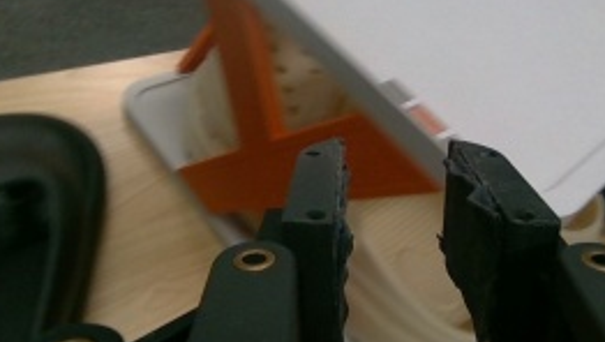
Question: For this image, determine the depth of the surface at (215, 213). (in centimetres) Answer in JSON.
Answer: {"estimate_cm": 30.2}

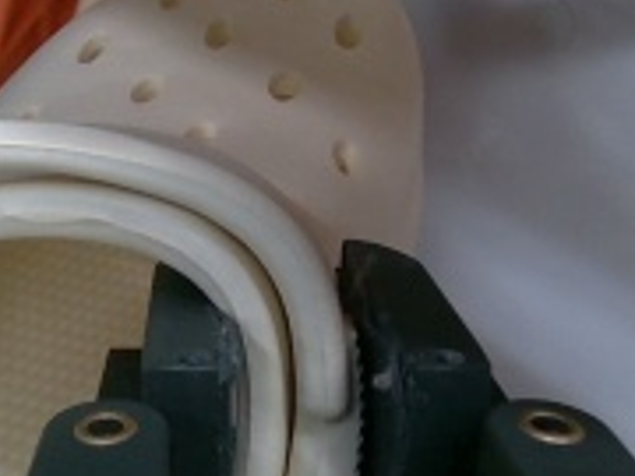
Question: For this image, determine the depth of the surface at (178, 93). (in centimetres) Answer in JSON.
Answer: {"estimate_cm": 15.4}

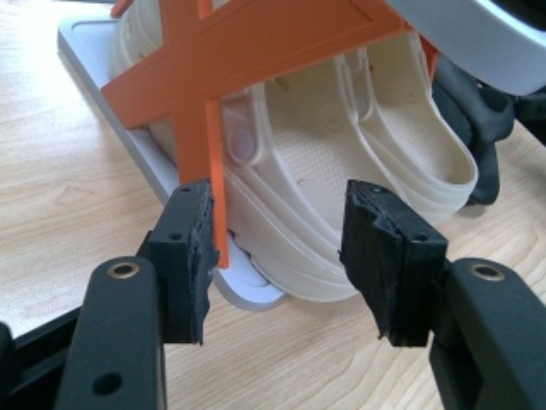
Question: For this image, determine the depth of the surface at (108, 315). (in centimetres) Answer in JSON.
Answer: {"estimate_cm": 5.9}

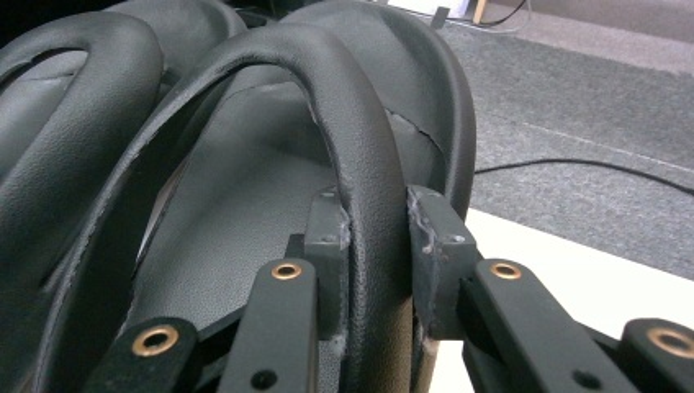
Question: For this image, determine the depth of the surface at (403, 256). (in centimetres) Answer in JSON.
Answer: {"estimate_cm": 9.1}

